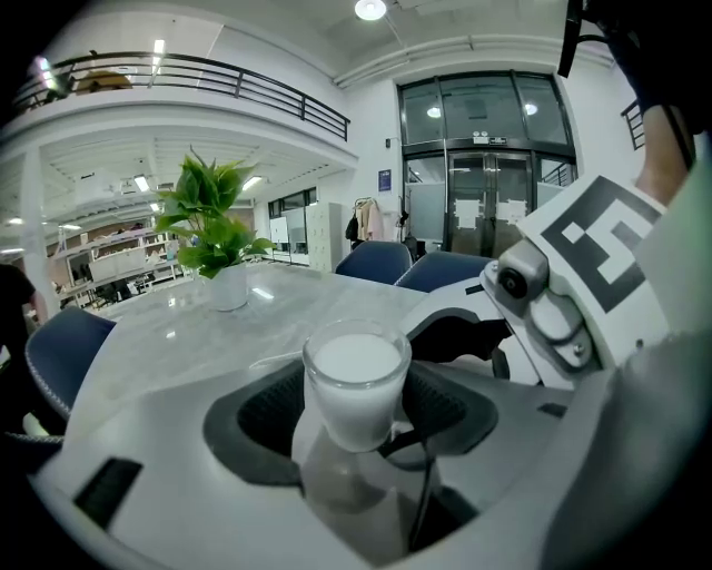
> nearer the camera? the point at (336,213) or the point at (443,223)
point at (443,223)
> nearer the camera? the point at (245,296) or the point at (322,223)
point at (245,296)
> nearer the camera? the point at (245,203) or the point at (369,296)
point at (369,296)
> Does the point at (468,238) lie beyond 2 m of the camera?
Yes.
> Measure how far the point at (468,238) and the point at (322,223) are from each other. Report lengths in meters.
3.27
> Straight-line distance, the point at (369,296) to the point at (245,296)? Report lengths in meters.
0.30
